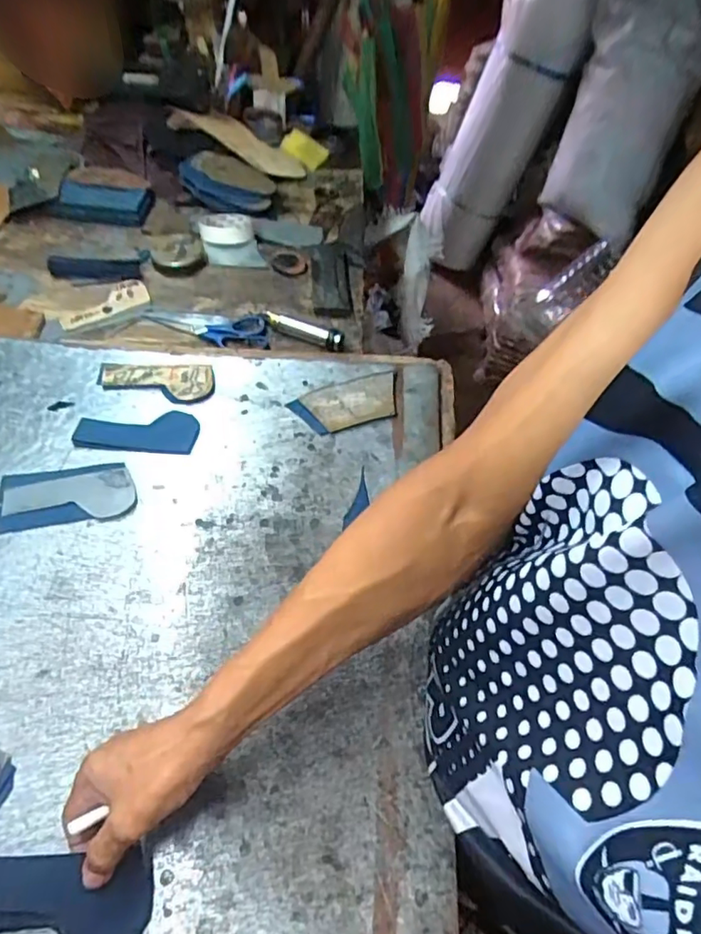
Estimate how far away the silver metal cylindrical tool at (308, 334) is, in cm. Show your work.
Opposite edges: (264, 318), (344, 341)
Actual size across the line of sight ≈ 11.3 cm
Size in the image = sqrt((344 - 264)^2 + (341 - 318)^2) = 83 px
Focal length ≈ 560 px
Depth = focal length * actual size / size in the image = 560 * 11.3 / 83 = 76.2 cm
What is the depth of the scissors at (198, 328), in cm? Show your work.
Opposite edges: (142, 319), (267, 323)
Actual size across the line of sight ≈ 17.1 cm
Size in the image = sqrt((267 - 142)^2 + (323 - 319)^2) = 125 px
Depth = focal length * actual size / size in the image = 560 * 17.1 / 125 = 76.6 cm
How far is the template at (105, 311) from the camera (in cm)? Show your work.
Opposite edges: (60, 326), (147, 289)
Actual size across the line of sight ≈ 13.2 cm
Size in the image = sqrt((147 - 60)^2 + (326 - 289)^2) = 95 px
Depth = focal length * actual size / size in the image = 560 * 13.2 / 95 = 77.8 cm
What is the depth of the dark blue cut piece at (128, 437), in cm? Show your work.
Opposite edges: (76, 427), (199, 434)
Actual size across the line of sight ≈ 13.9 cm
Size in the image = sqrt((199 - 76)^2 + (434 - 427)^2) = 123 px
Depth = focal length * actual size / size in the image = 560 * 13.9 / 123 = 63.3 cm
